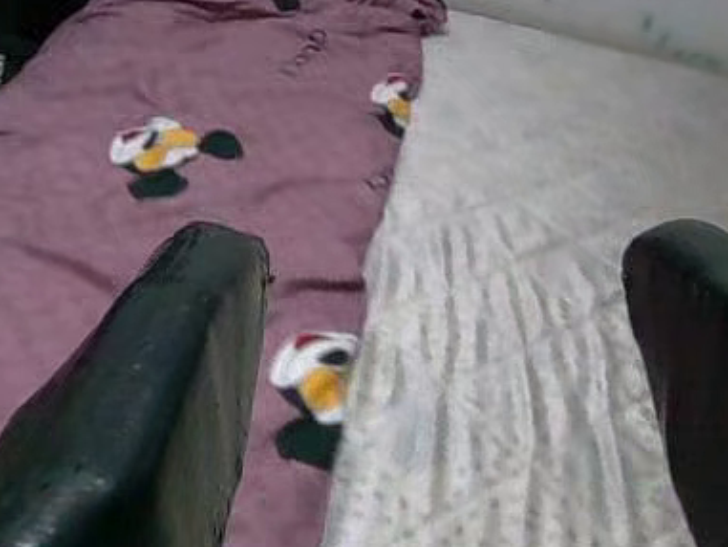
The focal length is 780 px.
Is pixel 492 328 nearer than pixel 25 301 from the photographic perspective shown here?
No

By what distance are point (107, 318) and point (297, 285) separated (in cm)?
59.2

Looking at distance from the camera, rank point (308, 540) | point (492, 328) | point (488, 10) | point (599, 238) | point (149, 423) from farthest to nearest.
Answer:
point (488, 10) > point (599, 238) > point (492, 328) > point (308, 540) > point (149, 423)

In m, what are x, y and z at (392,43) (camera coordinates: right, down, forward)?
(0.041, -0.325, 1.077)

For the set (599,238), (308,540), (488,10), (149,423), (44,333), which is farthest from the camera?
(488,10)

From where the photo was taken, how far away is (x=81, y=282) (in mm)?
634

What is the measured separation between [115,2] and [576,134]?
24.98 inches

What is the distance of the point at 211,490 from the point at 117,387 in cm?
1.8

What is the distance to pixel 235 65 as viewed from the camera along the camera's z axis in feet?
3.115

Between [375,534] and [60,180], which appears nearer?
[375,534]

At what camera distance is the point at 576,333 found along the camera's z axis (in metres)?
0.714

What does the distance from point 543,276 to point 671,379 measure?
0.694 m

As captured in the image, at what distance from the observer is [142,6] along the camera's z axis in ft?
3.292

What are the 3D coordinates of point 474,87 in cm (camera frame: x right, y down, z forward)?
(15.8, -26.5, 108.6)

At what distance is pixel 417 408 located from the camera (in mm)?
614

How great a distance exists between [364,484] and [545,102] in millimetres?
714

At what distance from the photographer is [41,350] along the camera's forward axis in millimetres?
575

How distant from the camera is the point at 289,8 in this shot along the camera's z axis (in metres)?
1.071

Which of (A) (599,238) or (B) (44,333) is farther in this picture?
(A) (599,238)

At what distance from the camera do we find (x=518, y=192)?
2.908 feet

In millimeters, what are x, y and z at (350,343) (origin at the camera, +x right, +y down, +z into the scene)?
(-10, 55, 630)

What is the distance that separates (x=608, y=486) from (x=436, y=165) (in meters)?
0.434

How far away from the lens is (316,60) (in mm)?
996
